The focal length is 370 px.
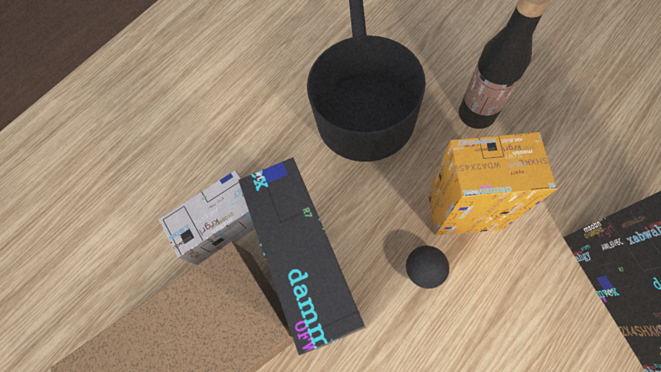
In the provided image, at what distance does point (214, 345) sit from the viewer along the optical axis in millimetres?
435

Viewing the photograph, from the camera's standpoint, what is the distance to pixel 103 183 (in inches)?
24.56

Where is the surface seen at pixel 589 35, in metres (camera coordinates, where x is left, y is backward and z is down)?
(-0.446, -0.639, -0.258)

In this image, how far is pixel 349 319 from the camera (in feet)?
1.002

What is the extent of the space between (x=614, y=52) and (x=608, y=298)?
415mm

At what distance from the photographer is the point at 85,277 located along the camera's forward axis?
568 millimetres

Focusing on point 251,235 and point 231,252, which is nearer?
point 231,252

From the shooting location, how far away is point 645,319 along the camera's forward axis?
1.392ft

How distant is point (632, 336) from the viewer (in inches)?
17.96

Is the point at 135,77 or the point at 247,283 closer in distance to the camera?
the point at 247,283

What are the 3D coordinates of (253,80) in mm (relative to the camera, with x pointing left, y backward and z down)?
(139, -671, -190)

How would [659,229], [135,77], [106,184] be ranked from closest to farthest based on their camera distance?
1. [659,229]
2. [106,184]
3. [135,77]

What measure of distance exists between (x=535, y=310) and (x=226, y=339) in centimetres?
39.9

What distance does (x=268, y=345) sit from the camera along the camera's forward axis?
429 mm

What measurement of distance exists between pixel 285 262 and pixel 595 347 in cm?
42.5

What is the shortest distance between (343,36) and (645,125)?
50.9cm

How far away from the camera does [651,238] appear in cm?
37.6
